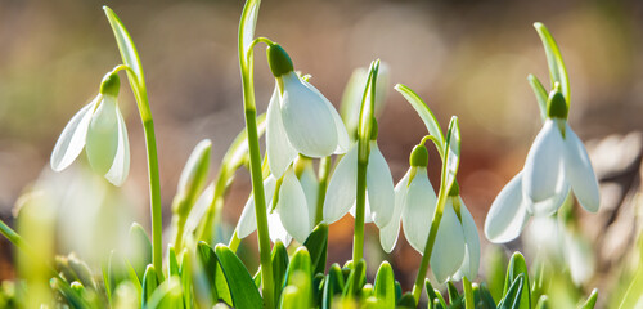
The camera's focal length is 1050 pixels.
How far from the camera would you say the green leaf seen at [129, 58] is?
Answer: about 23.7 centimeters
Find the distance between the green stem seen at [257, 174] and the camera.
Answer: about 22.2 centimeters
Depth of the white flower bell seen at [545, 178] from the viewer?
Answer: about 20.9 centimeters
